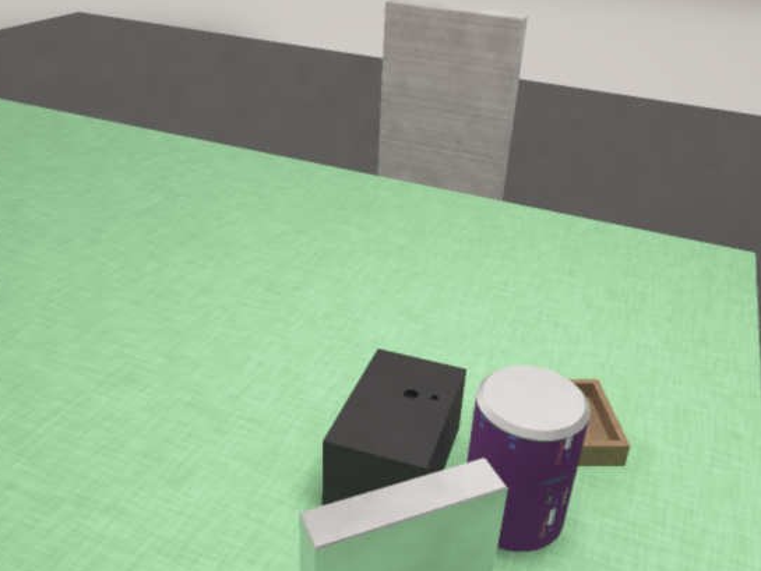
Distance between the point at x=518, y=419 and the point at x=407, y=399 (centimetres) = 11
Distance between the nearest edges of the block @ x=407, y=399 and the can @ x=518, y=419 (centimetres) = 2
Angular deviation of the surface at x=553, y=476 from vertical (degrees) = 0
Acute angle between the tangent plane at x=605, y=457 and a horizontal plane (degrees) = 90
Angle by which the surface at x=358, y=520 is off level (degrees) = 0
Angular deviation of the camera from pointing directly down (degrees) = 59
